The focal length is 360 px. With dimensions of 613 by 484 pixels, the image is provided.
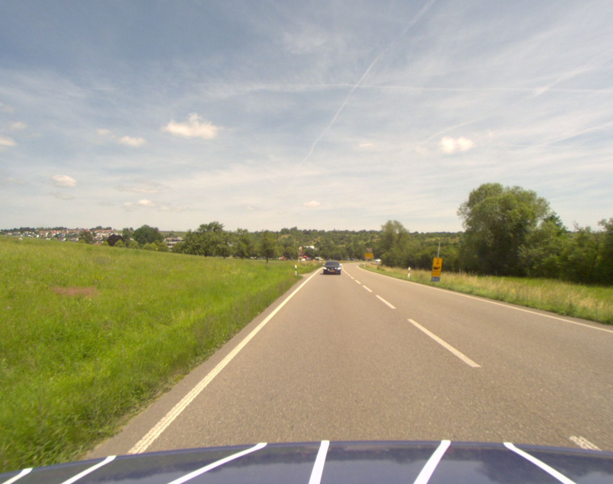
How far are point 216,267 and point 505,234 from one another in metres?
42.4

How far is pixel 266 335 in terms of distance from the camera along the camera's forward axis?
7842 mm

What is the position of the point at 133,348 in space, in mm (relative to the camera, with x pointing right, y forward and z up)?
(-3191, 6729, -1996)

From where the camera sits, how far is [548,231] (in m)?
48.2

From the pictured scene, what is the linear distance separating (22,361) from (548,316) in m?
11.7

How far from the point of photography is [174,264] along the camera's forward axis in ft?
79.9

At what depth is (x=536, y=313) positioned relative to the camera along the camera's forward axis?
9.97m

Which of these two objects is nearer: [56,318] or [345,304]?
[56,318]

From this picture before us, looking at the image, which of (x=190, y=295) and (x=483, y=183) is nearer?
(x=190, y=295)

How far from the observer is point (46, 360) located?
20.4 ft

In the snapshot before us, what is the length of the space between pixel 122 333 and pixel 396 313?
7.19 m

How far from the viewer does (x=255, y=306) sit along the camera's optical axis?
1073cm

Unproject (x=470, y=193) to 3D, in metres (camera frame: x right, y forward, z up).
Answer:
(25.98, 55.35, 7.57)

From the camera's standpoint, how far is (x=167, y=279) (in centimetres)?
1744

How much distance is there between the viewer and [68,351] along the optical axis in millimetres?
6503

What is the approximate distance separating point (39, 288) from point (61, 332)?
16.1 feet

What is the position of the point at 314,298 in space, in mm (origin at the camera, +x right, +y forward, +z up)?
(405, 14849, -2383)

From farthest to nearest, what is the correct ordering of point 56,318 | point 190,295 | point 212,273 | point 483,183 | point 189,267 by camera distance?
point 483,183, point 189,267, point 212,273, point 190,295, point 56,318

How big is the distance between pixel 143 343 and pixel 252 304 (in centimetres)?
402

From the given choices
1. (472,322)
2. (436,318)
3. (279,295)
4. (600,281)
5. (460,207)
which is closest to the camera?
(472,322)

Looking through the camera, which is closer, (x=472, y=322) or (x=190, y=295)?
(x=472, y=322)

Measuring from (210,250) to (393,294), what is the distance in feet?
182

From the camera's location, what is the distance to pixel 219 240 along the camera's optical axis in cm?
6075
